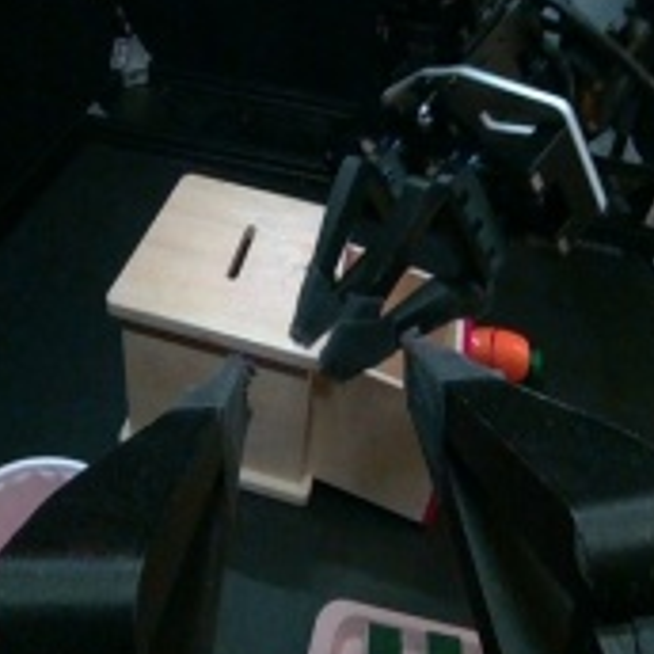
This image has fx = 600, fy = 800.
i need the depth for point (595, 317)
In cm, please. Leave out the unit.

67.2

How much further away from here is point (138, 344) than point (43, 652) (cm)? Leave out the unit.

35.0

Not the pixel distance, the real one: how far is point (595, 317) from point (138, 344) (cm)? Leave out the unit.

50.2

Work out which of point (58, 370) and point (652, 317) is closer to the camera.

point (58, 370)

